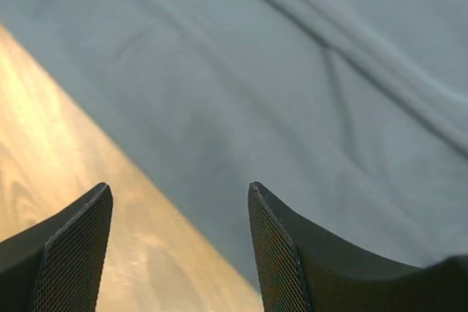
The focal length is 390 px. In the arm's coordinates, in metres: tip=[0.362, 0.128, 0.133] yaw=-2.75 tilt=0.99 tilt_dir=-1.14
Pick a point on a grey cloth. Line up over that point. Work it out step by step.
Grey cloth: pixel (273, 44)
Going straight down, the gripper lands at: (195, 190)
Gap right in the picture ≈ 0.056 m
Gap up in the picture ≈ 0.100 m
Picture right, in the arm's axes = (cos(yaw), sin(yaw)) = (cos(-2.75), sin(-2.75)) = (-0.924, -0.382)
Picture up, in the arm's axes = (-sin(yaw), cos(yaw)) = (0.382, -0.924)
Move = gap right · picture right + gap up · picture up = 0.056 · (-0.924, -0.382) + 0.100 · (0.382, -0.924) = (-0.014, -0.114) m
Goal = tip + move = (0.362, 0.128) + (-0.014, -0.114) = (0.348, 0.014) m
Length of the move = √((-0.014)² + (-0.114)²) = 0.115 m
Lined up before the move (within 0.02 m)? 0.115 ≥ 0.02, so no
